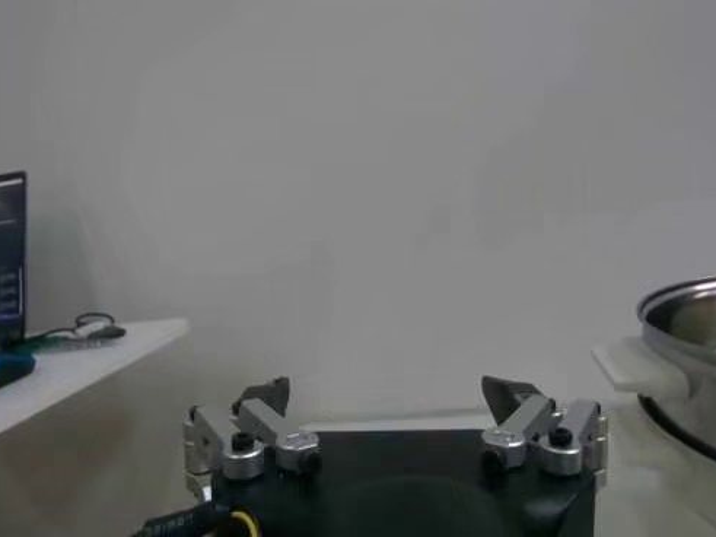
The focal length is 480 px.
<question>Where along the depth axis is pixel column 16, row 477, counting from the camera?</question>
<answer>91.3 centimeters</answer>
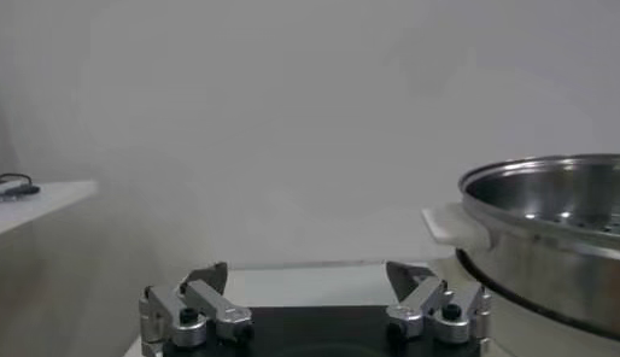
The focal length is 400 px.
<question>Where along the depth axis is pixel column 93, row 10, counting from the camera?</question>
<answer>69.5 centimeters</answer>
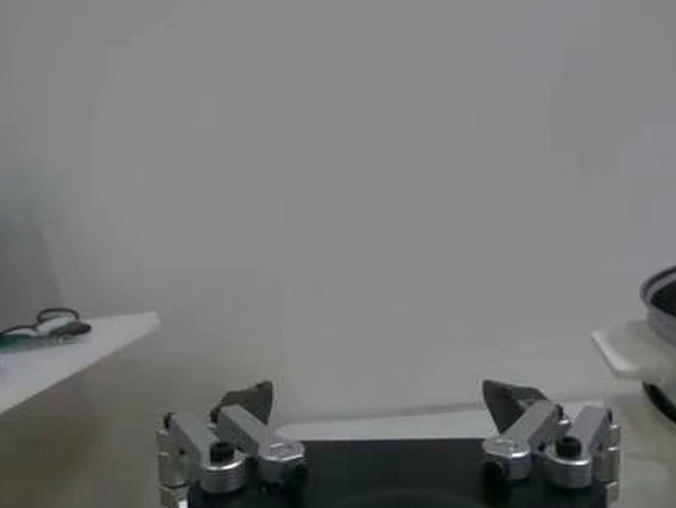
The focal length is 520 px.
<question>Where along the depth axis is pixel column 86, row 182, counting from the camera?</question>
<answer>81.3 centimeters</answer>
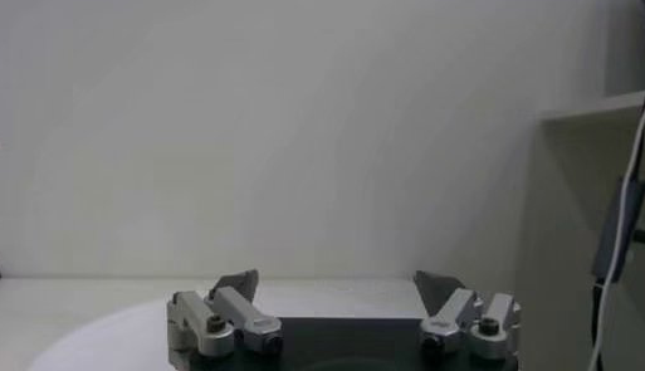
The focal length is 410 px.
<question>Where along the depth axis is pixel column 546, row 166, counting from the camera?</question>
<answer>71.1 centimeters</answer>
